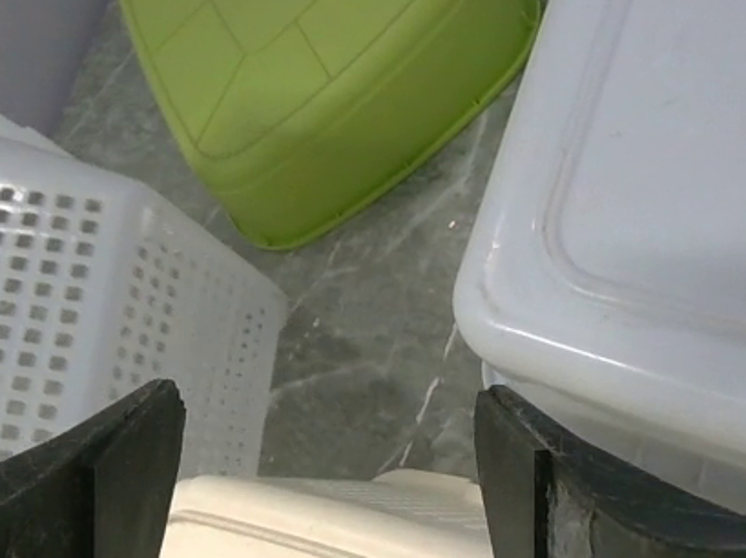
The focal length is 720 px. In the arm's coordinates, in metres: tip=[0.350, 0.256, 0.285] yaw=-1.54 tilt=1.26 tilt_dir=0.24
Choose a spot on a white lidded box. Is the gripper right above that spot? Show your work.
White lidded box: at (743, 186)
Where the gripper would land: (536, 455)
Error right in the picture: about 0.078 m
Error up in the picture: about 0.085 m
Picture right, in the arm's axes = (cos(yaw), sin(yaw)) = (cos(-1.54), sin(-1.54)) = (0.031, -1.000)
Picture up, in the arm's axes = (-sin(yaw), cos(yaw)) = (1.000, 0.031)
Move = error right * picture right + error up * picture up = 0.078 * (0.031, -1.000) + 0.085 * (1.000, 0.031) = (0.087, -0.075) m
Target = tip + move = (0.350, 0.256) + (0.087, -0.075) = (0.437, 0.181) m
Distance to move = sqrt(0.087^2 + (-0.075)^2) = 0.115 m
Lined up (within 0.02 m)? 0.115 >= 0.02, so no
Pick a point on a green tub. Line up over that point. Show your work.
Green tub: at (323, 42)
Where the gripper would land: (536, 455)
Error right in the picture: about -0.135 m
Error up in the picture: about 0.269 m
Picture right, in the arm's axes = (cos(yaw), sin(yaw)) = (cos(-1.54), sin(-1.54)) = (0.031, -1.000)
Picture up, in the arm's axes = (-sin(yaw), cos(yaw)) = (1.000, 0.031)
Move = error right * picture right + error up * picture up = -0.135 * (0.031, -1.000) + 0.269 * (1.000, 0.031) = (0.265, 0.143) m
Target = tip + move = (0.350, 0.256) + (0.265, 0.143) = (0.615, 0.399) m
Distance to move = sqrt(0.265^2 + 0.143^2) = 0.301 m
Lined up to begin with (within 0.02 m)? 0.301 >= 0.02, so no
